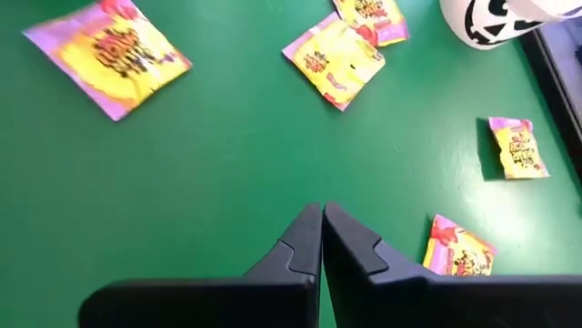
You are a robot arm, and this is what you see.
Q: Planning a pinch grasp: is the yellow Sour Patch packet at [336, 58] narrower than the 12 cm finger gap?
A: yes
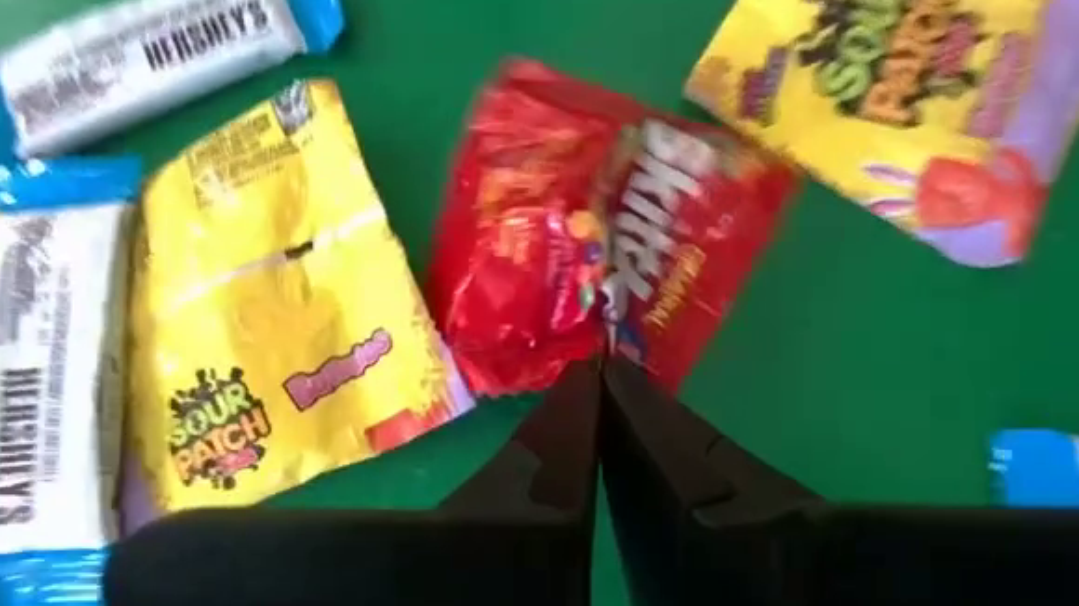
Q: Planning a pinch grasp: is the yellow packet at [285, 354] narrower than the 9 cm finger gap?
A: yes
